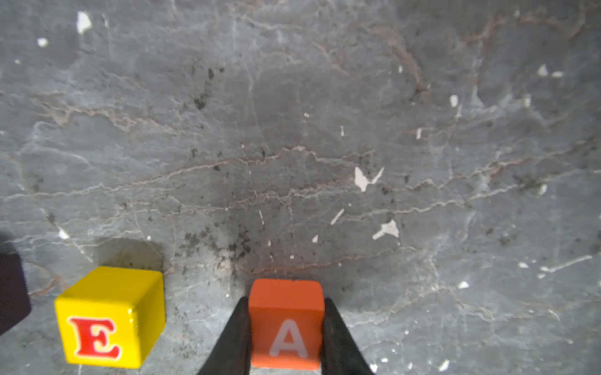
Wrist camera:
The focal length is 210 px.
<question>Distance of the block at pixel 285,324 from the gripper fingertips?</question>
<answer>My estimate: 13 mm.</answer>
